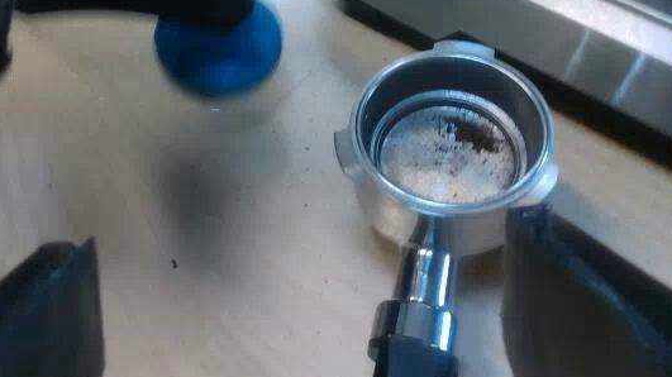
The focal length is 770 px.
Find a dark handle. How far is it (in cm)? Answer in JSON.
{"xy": [411, 367], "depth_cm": 21.5}
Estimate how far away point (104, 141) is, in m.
0.33
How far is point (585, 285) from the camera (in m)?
0.09
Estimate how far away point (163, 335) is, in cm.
26.4
